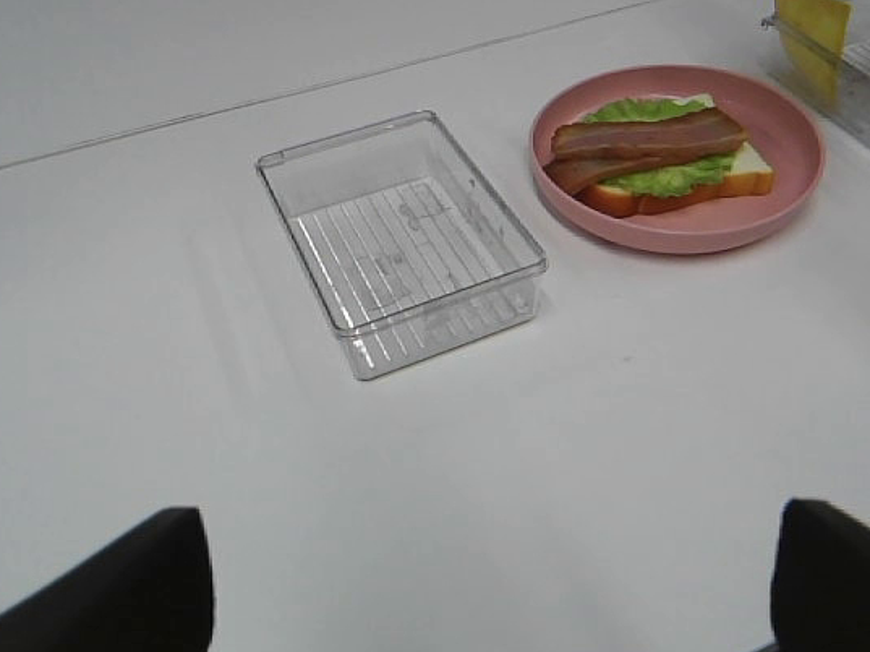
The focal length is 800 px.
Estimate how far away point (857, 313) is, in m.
0.498
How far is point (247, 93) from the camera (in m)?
0.704
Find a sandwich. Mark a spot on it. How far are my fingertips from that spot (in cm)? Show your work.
Where the fingertips would meet: pixel (489, 558), depth ≈ 12.1 cm
Sandwich: pixel (643, 156), depth ≈ 56.0 cm
Forward = object depth − fingertip depth = 56.0 − 12.1 = 43.9 cm
Right of the fingertips ≈ 10.8 cm
Down from the fingertips ≈ -16.6 cm
Distance = √(forward² + right² + down²) = √(43.9² + 10.8² + (-16.6)²) = 48.2 cm
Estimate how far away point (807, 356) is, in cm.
47.7
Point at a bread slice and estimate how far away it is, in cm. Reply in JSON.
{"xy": [750, 177], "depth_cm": 56.2}
